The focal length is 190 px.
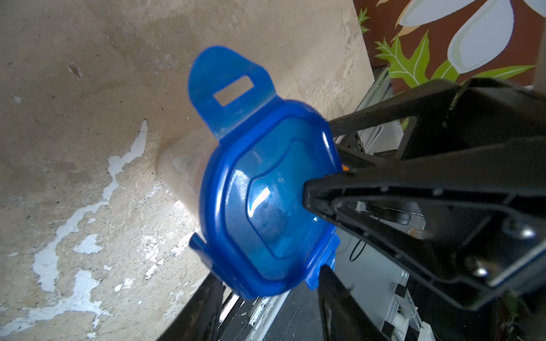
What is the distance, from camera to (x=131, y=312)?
0.178 metres

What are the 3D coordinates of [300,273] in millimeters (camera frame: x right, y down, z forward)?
(15, 49, 96)

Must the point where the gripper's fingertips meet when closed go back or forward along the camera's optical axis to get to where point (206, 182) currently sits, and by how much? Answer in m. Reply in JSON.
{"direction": "back", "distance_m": 0.025}

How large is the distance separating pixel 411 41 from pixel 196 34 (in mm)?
440

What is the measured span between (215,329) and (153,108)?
174 millimetres

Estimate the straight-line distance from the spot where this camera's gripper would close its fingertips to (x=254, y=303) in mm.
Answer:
211

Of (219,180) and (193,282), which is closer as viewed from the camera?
(219,180)

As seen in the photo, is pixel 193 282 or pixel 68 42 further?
pixel 193 282

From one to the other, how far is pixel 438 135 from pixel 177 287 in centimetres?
25.5

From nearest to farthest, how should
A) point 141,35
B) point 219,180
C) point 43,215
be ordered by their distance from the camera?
1. point 219,180
2. point 43,215
3. point 141,35

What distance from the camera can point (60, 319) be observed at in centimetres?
15.0

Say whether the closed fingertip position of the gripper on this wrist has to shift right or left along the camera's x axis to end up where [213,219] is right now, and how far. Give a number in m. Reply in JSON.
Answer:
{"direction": "left", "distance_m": 0.021}

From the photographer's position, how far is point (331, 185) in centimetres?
8.0

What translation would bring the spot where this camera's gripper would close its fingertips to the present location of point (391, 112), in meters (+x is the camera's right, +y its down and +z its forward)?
(0.068, -0.080, 0.013)

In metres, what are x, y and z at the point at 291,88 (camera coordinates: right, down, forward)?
(0.029, -0.110, 0.281)

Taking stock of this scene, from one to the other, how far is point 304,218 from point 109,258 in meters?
0.178

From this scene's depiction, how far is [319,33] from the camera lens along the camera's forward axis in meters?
0.312

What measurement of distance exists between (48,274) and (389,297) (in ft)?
2.318

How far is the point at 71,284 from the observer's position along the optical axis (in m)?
0.152

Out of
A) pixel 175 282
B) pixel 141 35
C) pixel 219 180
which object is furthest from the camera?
pixel 175 282

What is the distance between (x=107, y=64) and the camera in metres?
0.157

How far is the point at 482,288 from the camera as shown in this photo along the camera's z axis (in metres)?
0.070

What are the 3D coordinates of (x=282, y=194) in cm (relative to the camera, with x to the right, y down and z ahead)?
(0.5, 1.1, 8.8)

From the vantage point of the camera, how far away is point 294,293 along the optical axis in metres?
0.306

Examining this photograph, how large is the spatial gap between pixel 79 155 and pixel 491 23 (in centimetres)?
58.6

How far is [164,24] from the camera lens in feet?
0.589

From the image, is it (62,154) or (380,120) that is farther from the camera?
(62,154)
